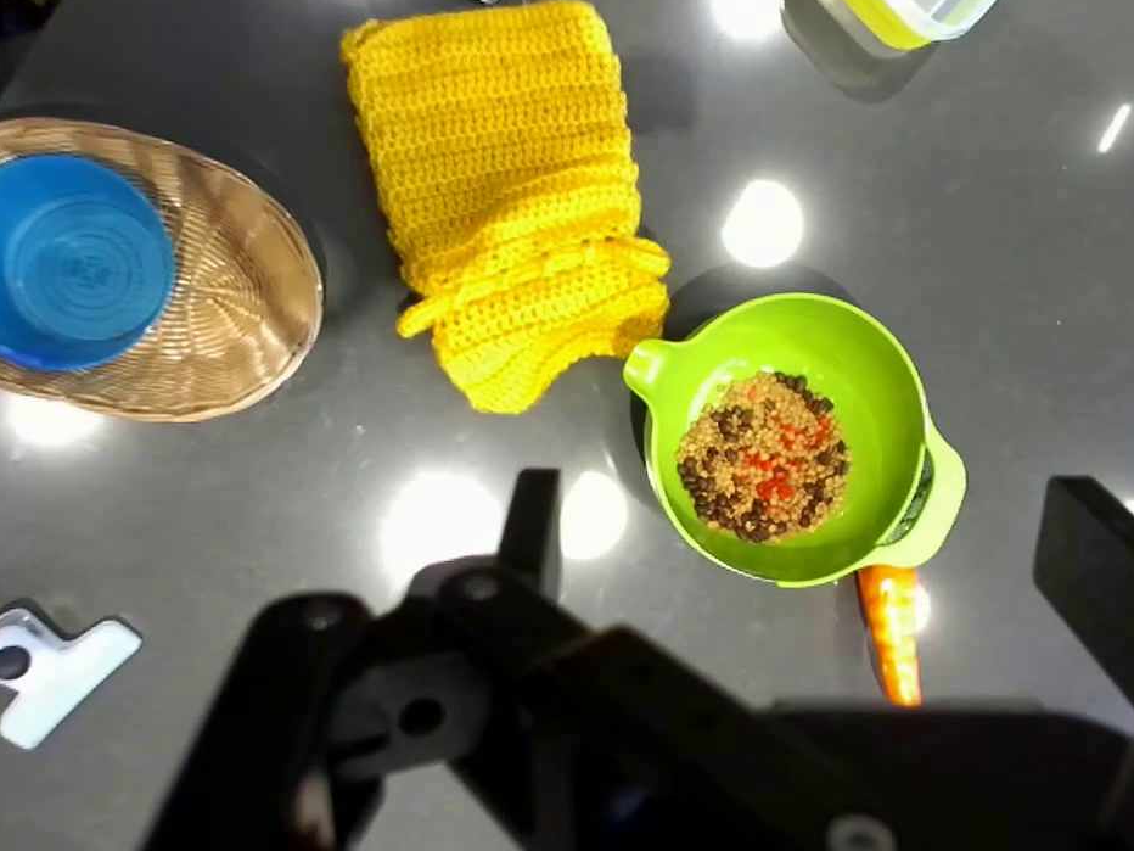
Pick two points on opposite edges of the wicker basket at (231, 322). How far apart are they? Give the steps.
Actual size ≈ 16.2 cm
Opposite edges: (69, 406), (136, 133)
Apparent size = sqrt((136 - 69)^2 + (406 - 133)^2) = 281 px
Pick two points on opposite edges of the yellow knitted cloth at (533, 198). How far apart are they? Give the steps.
Actual size ≈ 17.0 cm
Opposite edges: (388, 229), (638, 177)
Apparent size = sqrt((638 - 388)^2 + (229 - 177)^2) = 255 px
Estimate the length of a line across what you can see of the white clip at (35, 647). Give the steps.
Actual size ≈ 7.4 cm
Opposite edges: (0, 610), (84, 698)
Apparent size = sqrt((84 - 0)^2 + (698 - 610)^2) = 122 px
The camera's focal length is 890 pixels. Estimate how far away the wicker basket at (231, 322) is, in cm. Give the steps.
Distance from the camera = focal length * actual size / apparent size = 890 * 16.2 / 281 = 51.3 cm
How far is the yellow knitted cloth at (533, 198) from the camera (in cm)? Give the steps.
Distance from the camera = focal length * actual size / apparent size = 890 * 17.0 / 255 = 59.3 cm
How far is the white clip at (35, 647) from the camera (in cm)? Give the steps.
Distance from the camera = focal length * actual size / apparent size = 890 * 7.4 / 122 = 54.0 cm
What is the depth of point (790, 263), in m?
0.670
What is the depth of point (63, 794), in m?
0.566
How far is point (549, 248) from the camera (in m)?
0.582
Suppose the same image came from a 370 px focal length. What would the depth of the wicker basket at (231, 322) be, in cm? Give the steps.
Distance from the camera = focal length * actual size / apparent size = 370 * 16.2 / 281 = 21.3 cm
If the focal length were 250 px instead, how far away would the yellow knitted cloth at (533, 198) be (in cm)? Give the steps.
Distance from the camera = focal length * actual size / apparent size = 250 * 17.0 / 255 = 16.7 cm
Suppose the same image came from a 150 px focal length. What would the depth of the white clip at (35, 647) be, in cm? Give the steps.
Distance from the camera = focal length * actual size / apparent size = 150 * 7.4 / 122 = 9.1 cm
